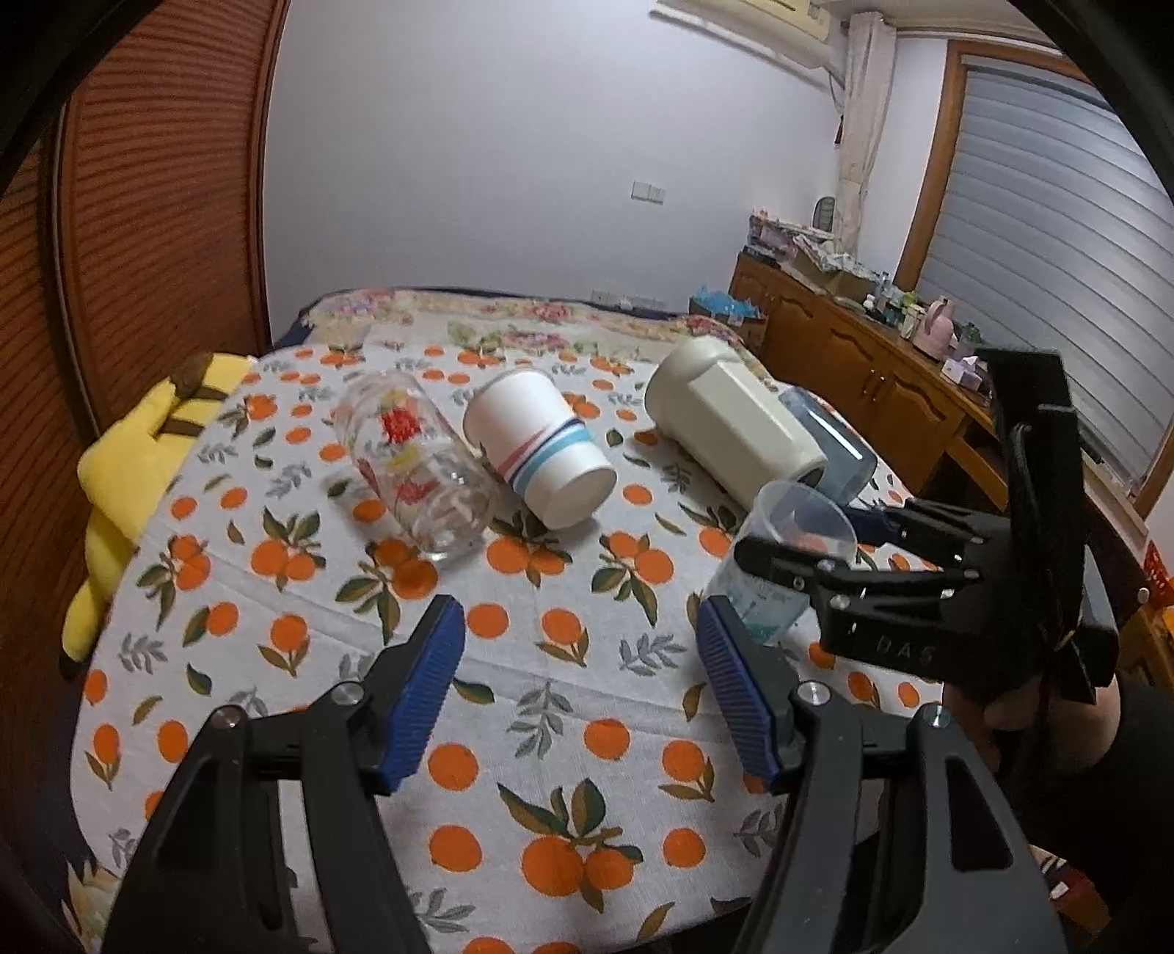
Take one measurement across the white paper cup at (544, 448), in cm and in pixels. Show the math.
Physical size ≈ 10.0 cm
Endpoints: (486, 385), (597, 507)
Size in pixels = √((597 - 486)² + (507 - 385)²) = 165 px
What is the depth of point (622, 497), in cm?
30.8
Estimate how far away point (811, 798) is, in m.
0.05
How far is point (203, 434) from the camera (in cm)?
25.9
